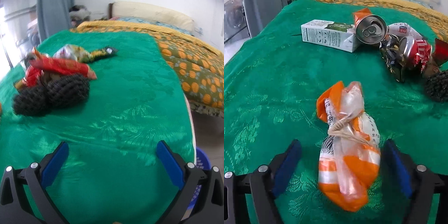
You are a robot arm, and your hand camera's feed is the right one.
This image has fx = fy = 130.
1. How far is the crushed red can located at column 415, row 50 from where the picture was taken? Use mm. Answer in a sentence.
Measured from the camera, the crushed red can located at column 415, row 50 is 147 millimeters away.
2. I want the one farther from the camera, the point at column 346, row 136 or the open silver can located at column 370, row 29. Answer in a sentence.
For the point at column 346, row 136 versus the open silver can located at column 370, row 29, the deeper object is the open silver can located at column 370, row 29.
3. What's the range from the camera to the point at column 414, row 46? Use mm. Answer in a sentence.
The camera is separated from the point at column 414, row 46 by 146 millimeters.
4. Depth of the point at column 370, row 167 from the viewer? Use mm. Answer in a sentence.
In camera coordinates, the point at column 370, row 167 has a depth of 80 millimeters.
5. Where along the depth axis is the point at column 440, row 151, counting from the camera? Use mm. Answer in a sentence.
The camera's distance to the point at column 440, row 151 comes out to 108 millimeters.
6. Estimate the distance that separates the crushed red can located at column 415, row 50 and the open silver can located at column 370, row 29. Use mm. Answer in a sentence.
As the crow flies, the crushed red can located at column 415, row 50 to the open silver can located at column 370, row 29 is 81 millimeters.
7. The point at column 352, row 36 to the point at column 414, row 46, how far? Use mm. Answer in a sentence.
The distance separating the point at column 352, row 36 and the point at column 414, row 46 is roughly 101 millimeters.
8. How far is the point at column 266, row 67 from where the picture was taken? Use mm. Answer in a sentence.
The camera sees the point at column 266, row 67 at a depth of 200 millimeters.
